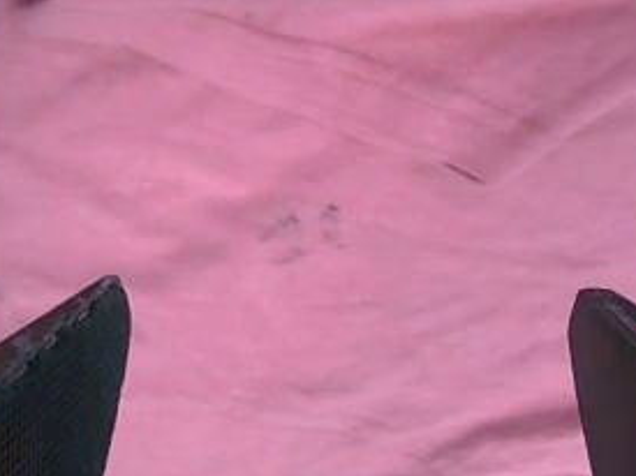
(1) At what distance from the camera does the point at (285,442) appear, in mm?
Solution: around 355 mm
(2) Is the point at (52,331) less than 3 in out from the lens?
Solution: no
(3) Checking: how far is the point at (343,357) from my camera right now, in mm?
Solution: around 336 mm
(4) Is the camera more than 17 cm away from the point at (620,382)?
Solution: no
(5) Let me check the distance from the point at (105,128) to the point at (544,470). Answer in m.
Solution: around 0.242 m
